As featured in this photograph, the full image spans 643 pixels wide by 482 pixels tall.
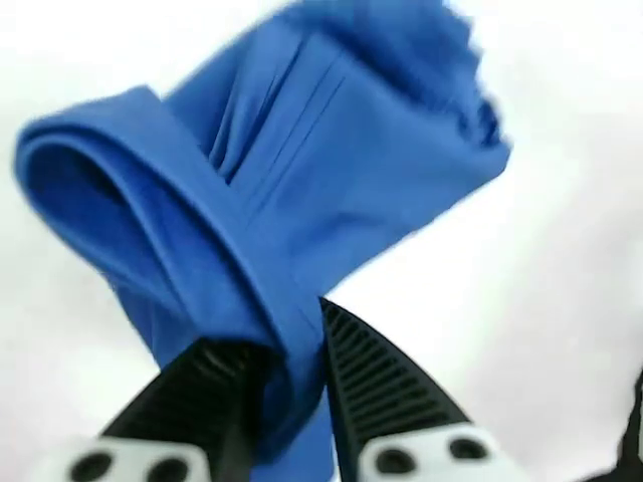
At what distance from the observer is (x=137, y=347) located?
24.4 centimetres

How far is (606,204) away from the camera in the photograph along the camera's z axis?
0.214m

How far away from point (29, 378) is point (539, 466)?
29.1 cm

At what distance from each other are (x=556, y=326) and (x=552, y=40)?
13.7 cm

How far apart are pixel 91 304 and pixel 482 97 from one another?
0.217 m

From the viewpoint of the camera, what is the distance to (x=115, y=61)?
0.662 ft

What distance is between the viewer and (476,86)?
19.6cm

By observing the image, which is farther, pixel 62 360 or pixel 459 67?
pixel 62 360

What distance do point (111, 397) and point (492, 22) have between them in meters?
0.268

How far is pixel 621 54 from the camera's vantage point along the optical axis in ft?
0.636

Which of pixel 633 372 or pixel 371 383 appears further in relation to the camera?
pixel 633 372

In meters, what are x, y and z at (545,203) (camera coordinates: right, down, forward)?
(0.106, -0.018, 0.215)

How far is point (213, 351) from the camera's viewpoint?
10.2cm

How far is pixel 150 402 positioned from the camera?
8.7 cm

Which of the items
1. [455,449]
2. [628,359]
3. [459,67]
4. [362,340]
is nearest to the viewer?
[455,449]

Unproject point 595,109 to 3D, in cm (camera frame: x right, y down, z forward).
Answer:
(12.1, -5.8, 20.1)

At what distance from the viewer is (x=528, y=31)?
193 mm
